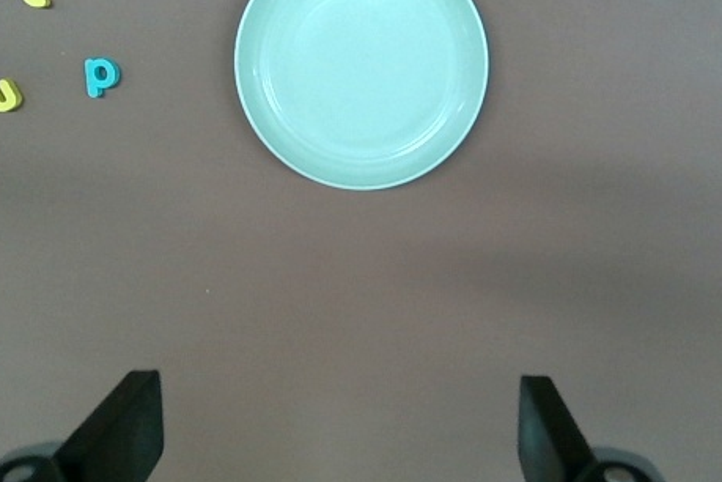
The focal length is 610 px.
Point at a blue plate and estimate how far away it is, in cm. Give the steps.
Location: (362, 44)
Endpoints: (235, 63), (486, 63)
Span in the image = 486 - 235 = 251 px
True span ≈ 19.8 cm
Depth = focal length · true span / span in the image = 610 · 19.8 / 251 = 48.1 cm
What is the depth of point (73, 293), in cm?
55.7
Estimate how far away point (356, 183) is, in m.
0.509
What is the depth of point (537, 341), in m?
0.568
